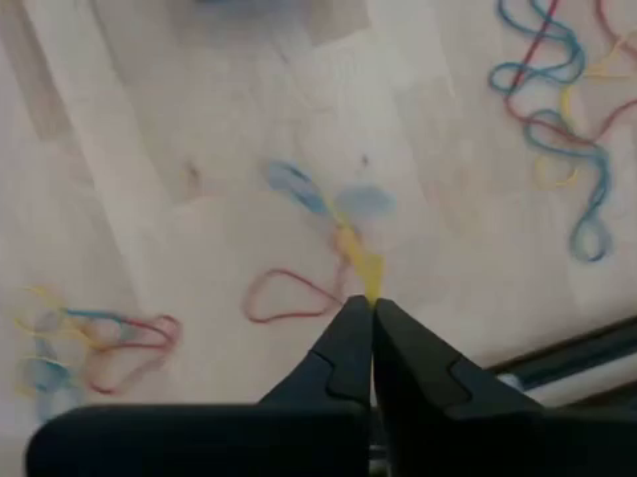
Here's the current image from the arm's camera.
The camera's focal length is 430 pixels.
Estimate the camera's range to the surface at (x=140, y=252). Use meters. Depth: 0.331 meters.
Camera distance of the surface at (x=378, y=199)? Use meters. The camera is 0.330 meters from the surface at (x=378, y=199).
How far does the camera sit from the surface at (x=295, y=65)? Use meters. Estimated at 0.322 meters.
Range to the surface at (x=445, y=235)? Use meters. It's 0.332 meters away.
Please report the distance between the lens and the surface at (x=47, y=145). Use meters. Looks like 0.325 meters.
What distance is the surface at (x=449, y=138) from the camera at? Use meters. Approximately 0.327 meters.
